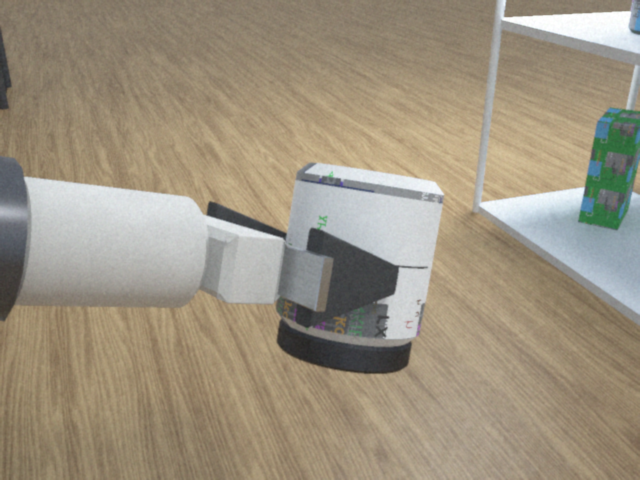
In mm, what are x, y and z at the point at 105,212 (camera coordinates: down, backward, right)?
(-11, -272, -86)

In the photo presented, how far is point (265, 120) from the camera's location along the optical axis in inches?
61.38

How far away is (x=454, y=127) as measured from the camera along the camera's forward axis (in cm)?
152.2

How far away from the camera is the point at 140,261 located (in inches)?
10.93

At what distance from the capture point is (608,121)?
0.965 meters

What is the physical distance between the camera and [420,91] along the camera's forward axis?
5.960 ft

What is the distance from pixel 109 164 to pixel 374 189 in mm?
1047

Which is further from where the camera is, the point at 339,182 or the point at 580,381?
the point at 580,381

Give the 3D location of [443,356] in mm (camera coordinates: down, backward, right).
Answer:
(127, -745, 135)

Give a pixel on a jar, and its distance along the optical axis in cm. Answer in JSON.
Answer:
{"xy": [381, 230], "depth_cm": 33.9}

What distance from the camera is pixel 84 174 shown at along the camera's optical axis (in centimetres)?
123.8

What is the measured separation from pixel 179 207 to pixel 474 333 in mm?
558

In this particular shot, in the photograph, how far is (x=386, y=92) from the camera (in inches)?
71.02

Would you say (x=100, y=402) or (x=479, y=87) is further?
(x=479, y=87)

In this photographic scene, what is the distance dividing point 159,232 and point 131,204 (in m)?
0.016

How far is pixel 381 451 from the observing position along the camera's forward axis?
0.614 m

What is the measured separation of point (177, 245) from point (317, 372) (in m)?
0.456

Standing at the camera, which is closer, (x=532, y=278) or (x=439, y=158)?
(x=532, y=278)
